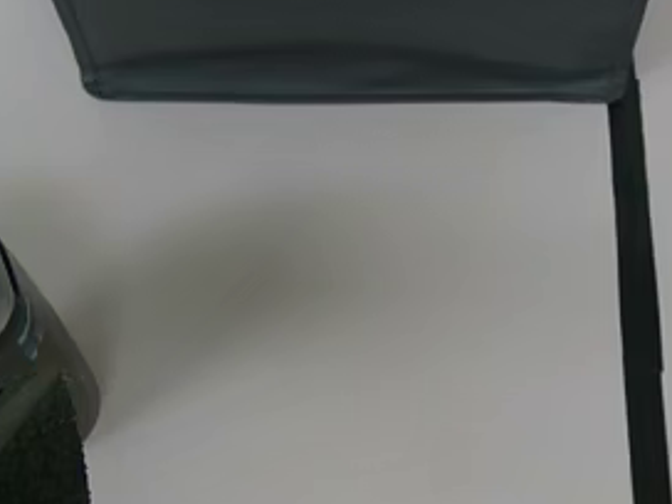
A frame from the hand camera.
In the real scene, the surface at (147, 399) and the surface at (45, 21) are separated by 0.244m, point to point.
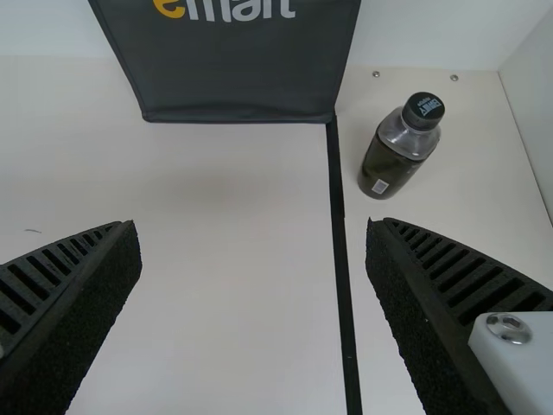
In the real scene, the surface at (340, 20) and the surface at (239, 110) are separated by 0.193m, point to point.
